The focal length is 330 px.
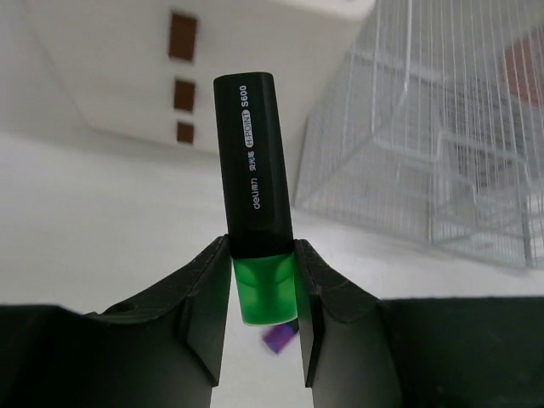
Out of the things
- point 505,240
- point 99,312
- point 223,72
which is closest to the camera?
point 223,72

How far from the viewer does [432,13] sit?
0.473 meters

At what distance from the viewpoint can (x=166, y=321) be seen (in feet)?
0.208

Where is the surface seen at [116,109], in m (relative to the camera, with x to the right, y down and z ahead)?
(-0.173, -0.109, 0.362)

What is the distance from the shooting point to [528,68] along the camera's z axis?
44.8 centimetres

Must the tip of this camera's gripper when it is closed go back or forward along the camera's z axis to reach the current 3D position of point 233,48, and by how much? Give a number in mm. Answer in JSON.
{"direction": "forward", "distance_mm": 114}

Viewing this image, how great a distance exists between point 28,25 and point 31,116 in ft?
0.464

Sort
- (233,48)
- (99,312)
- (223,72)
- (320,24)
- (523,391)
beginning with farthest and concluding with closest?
(99,312), (223,72), (233,48), (320,24), (523,391)

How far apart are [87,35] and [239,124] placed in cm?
22.5

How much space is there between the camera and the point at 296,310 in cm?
14.2

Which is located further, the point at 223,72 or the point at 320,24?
the point at 223,72

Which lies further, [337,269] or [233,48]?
[337,269]

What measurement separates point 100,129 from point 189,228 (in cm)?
16.5

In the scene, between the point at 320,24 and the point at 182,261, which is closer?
the point at 320,24

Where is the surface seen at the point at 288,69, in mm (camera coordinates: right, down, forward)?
(12, -118, 281)

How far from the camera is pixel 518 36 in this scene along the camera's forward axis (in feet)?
1.491

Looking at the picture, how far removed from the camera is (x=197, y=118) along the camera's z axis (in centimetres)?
36.1

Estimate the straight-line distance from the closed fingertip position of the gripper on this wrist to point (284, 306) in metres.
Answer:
0.029

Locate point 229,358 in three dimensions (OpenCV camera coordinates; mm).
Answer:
(-52, 175, 387)

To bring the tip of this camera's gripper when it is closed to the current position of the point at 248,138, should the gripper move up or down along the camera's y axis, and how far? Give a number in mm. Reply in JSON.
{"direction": "up", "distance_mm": 43}

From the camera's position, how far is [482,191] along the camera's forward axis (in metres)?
0.508

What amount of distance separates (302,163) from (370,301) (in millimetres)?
417

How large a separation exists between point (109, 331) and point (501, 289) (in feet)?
1.984

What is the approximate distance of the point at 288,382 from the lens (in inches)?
15.54

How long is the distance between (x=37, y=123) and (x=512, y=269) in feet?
2.346

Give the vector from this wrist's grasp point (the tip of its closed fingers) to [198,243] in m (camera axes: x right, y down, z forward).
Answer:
(-0.090, 0.028, 0.269)

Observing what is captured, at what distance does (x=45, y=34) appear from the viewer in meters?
0.273
